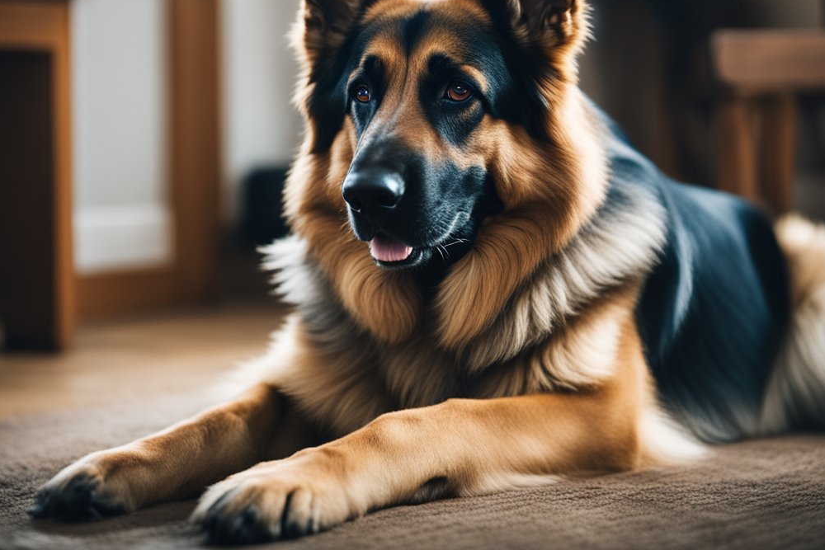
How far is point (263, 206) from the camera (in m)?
4.648
